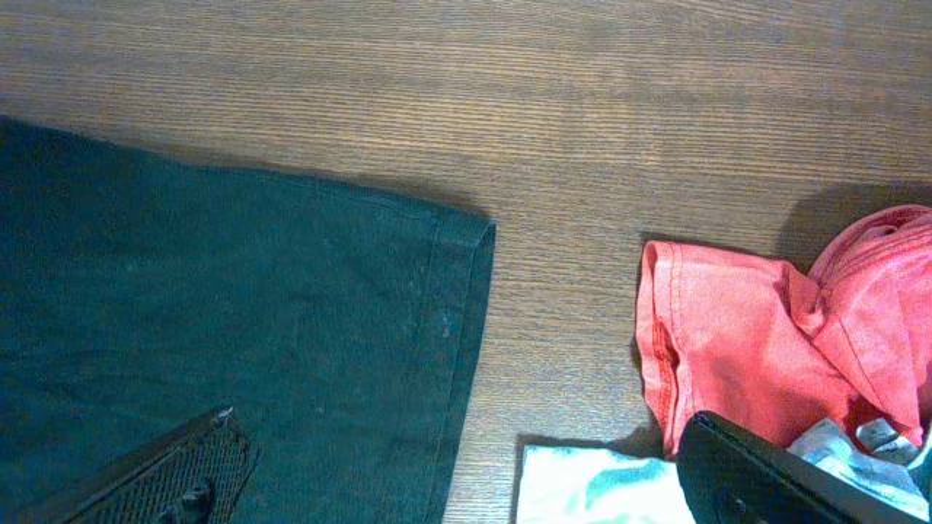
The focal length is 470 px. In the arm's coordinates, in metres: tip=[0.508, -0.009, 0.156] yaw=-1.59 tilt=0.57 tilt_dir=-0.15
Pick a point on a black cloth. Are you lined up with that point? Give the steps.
Black cloth: at (267, 291)
Going straight down, the gripper lands at: (438, 367)
Error right in the picture ~ -0.091 m
Error up in the picture ~ 0.038 m
Picture right, in the arm's axes = (cos(yaw), sin(yaw)) = (cos(-1.59), sin(-1.59)) = (-0.019, -1.000)
Picture up, in the arm's axes = (-sin(yaw), cos(yaw)) = (1.000, -0.019)
Move = error right * picture right + error up * picture up = -0.091 * (-0.019, -1.000) + 0.038 * (1.000, -0.019) = (0.040, 0.090) m
Goal = tip + move = (0.508, -0.009) + (0.040, 0.090) = (0.548, 0.081) m
Length of the move = sqrt(0.040**2 + 0.090**2) = 0.098 m
Lined up (within 0.02 m)? 0.098 >= 0.02, so no
